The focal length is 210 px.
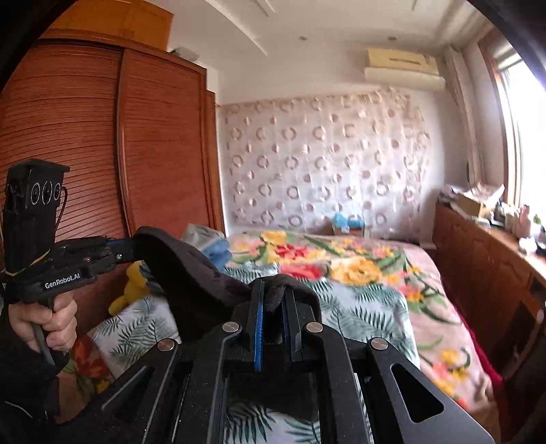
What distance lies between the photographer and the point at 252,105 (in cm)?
205.4

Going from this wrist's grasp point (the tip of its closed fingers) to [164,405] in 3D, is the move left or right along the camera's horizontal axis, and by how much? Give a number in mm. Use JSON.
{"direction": "left", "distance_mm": 33}

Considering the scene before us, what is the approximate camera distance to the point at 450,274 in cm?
134.3

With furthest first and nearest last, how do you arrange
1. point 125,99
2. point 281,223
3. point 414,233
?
point 281,223 → point 414,233 → point 125,99

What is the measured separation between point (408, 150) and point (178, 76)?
2.034 meters

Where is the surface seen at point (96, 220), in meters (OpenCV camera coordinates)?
(-0.721, -0.059, 0.670)

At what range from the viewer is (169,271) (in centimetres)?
15.8

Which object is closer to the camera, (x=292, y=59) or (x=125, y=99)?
(x=125, y=99)

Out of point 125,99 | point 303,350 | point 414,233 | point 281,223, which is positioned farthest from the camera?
point 281,223

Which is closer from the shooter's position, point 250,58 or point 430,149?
point 430,149

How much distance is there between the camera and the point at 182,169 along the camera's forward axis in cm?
117.6

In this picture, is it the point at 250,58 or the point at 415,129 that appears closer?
the point at 415,129

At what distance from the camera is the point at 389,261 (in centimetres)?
116.1

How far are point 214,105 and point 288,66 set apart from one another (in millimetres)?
944

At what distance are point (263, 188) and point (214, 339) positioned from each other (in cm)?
231.0

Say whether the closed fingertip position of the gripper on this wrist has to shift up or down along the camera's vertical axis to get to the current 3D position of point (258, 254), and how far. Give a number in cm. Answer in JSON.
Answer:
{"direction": "down", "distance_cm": 8.6}

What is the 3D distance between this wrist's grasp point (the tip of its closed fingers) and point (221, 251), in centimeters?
52.0

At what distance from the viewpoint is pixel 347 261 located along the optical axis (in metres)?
1.206

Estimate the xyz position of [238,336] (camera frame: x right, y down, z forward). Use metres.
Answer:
(-0.013, 0.039, 0.076)

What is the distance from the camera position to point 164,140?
3.282 ft

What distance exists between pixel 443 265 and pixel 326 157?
1543mm

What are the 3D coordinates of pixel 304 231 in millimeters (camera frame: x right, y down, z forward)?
(349, -36, 2320)

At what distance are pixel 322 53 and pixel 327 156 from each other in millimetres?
1208

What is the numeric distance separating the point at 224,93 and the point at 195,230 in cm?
225.0

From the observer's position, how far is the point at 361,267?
1.128m

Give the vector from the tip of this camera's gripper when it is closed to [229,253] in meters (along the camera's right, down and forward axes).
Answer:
(-0.132, 0.023, 0.536)

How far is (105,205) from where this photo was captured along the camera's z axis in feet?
2.340
